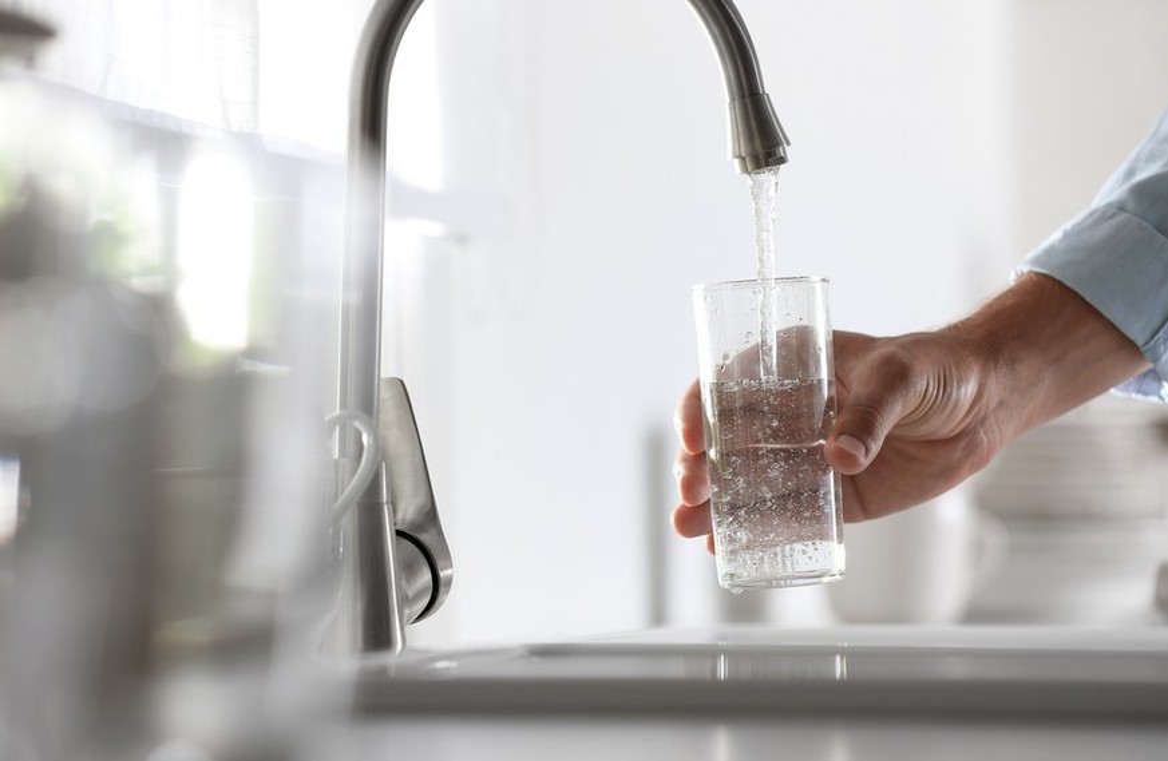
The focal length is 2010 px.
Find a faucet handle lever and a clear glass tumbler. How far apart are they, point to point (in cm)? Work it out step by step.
Faucet handle lever: at (412, 502), depth ≈ 92.4 cm
Clear glass tumbler: at (771, 429), depth ≈ 93.7 cm
Gap in the image plane ≈ 17.0 cm
Depth gap = 93.7 − 92.4 = 1.3 cm
Straight-line distance = √(gap in the image plane² + depth gap²) = √(17.0² + 1.3²) = 17.0 cm
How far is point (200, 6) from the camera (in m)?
0.911
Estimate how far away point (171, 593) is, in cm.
53.8
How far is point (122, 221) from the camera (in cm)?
54.6
